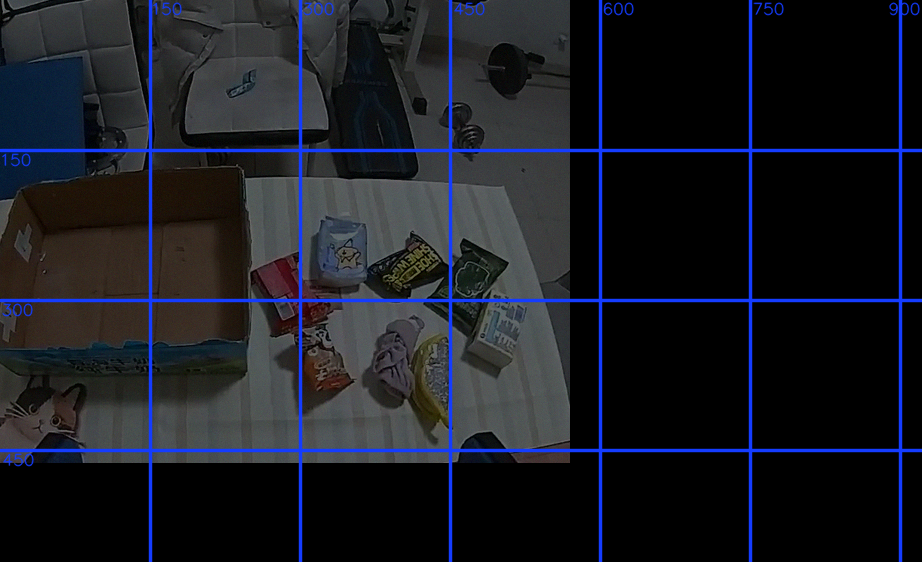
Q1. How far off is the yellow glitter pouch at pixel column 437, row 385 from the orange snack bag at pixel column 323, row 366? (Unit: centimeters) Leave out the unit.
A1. 15.2

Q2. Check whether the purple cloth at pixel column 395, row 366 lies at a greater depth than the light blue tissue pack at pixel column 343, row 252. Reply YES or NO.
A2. NO

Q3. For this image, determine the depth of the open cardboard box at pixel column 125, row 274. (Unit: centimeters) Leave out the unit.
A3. 62.8

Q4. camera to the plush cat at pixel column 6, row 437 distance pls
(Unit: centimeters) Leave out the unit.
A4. 48.0

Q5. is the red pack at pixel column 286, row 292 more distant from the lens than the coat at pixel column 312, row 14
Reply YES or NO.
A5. NO

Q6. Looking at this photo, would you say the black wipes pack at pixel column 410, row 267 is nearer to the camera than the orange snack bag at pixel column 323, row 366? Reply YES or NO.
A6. NO

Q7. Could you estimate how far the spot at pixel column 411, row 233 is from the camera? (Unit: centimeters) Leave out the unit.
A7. 70.8

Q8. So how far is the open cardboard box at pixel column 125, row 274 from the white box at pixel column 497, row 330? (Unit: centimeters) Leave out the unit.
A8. 53.4

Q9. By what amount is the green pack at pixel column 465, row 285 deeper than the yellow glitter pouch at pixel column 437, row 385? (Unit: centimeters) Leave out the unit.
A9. 10.1

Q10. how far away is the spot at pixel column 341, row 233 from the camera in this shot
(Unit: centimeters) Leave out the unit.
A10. 66.2

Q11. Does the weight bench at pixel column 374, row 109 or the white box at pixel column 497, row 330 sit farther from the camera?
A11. weight bench

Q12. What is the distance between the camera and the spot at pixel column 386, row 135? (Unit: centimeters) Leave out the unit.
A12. 171.4

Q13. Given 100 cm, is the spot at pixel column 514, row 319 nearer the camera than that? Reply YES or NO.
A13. YES

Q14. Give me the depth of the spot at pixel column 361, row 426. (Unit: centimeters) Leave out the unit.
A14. 53.0

